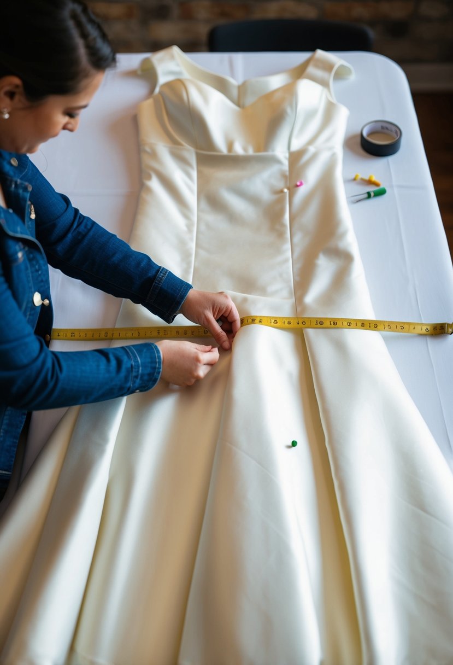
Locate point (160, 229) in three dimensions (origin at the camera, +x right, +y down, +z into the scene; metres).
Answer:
(-0.18, -0.28, 1.66)

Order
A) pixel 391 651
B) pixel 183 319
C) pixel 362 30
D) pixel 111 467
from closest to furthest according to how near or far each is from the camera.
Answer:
1. pixel 391 651
2. pixel 111 467
3. pixel 183 319
4. pixel 362 30

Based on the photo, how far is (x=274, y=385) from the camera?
1.32 metres

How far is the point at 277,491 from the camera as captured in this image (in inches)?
44.1

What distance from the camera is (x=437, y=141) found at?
346 cm

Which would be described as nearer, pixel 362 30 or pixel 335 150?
pixel 335 150

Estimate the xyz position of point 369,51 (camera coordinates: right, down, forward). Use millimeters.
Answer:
(579, -1137, 2463)

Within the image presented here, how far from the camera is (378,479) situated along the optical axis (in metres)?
1.17

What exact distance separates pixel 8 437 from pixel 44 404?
0.19m

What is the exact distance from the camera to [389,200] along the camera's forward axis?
1.79 m

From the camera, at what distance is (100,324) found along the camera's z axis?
5.08 feet

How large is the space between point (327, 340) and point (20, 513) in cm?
73

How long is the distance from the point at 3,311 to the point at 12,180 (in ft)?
1.17

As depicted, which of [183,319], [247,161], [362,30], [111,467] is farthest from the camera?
[362,30]

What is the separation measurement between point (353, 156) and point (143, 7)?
6.87ft

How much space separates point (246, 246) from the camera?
5.37 ft

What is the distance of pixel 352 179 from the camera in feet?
6.05

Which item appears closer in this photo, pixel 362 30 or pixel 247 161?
pixel 247 161

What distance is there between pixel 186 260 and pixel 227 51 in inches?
50.5

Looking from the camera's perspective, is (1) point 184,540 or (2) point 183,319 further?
(2) point 183,319

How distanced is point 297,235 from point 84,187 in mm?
698

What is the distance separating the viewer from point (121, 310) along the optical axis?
5.06 ft

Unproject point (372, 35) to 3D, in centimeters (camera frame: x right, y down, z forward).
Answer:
(58, -117, 241)
